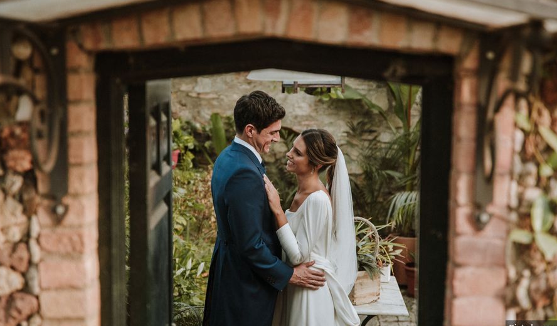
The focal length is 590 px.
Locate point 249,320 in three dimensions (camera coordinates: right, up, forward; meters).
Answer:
(-0.18, -0.98, 3.64)

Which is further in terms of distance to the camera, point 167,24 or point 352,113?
point 352,113

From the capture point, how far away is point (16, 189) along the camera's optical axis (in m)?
2.38

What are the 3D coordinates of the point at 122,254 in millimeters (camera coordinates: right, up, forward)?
(-694, -407, 2605)

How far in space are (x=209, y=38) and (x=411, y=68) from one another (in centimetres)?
81

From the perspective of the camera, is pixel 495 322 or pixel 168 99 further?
pixel 168 99

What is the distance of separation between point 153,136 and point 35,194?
98cm

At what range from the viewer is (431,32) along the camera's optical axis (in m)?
2.20

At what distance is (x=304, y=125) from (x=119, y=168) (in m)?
5.95

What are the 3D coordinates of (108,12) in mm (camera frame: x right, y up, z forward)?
(-642, 569, 2214)

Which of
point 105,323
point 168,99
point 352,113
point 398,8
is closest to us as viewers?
point 398,8

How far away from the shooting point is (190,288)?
512 cm

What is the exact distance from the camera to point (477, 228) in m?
2.27

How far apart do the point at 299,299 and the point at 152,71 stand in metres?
1.96

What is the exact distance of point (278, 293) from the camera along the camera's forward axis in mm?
3863

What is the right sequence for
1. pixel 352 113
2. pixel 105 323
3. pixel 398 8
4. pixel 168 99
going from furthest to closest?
pixel 352 113
pixel 168 99
pixel 105 323
pixel 398 8

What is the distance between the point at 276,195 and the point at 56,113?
1.72 metres

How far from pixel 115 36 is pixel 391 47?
1.07m

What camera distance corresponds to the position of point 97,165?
2.52 metres

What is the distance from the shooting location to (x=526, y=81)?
7.40 ft

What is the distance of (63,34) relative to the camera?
2313 mm

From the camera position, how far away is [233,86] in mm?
8502

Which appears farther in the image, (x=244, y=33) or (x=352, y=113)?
(x=352, y=113)
